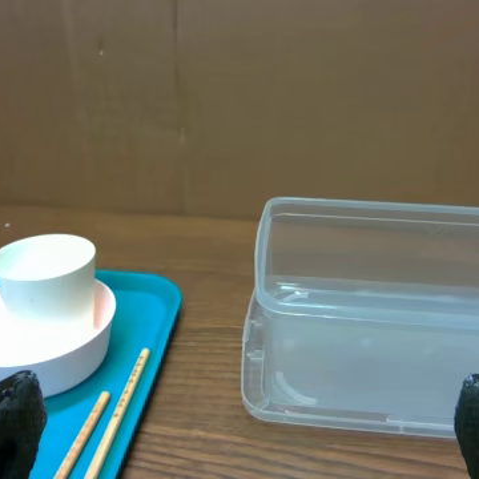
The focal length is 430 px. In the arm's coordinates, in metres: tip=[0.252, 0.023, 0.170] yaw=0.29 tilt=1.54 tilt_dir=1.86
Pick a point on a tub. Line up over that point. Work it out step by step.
Tub: at (451, 319)
Spot straight below the gripper: below the image
Gap right in the image: about 0.125 m
Gap up in the image: about 0.142 m
Image right, in the arm's axes = (cos(yaw), sin(yaw)) = (cos(0.29), sin(0.29)) = (0.958, 0.286)
Image up, in the arm's axes = (-sin(yaw), cos(yaw)) = (-0.286, 0.958)
Move = gap right * image right + gap up * image up = 0.125 * (0.958, 0.286) + 0.142 * (-0.286, 0.958) = (0.079, 0.172) m
Target = tip + move = (0.252, 0.023) + (0.079, 0.172) = (0.331, 0.195) m
Length of the move = sqrt(0.079^2 + 0.172^2) = 0.189 m
Lined up before the move (within 0.02 m)? 0.189 >= 0.02, so no
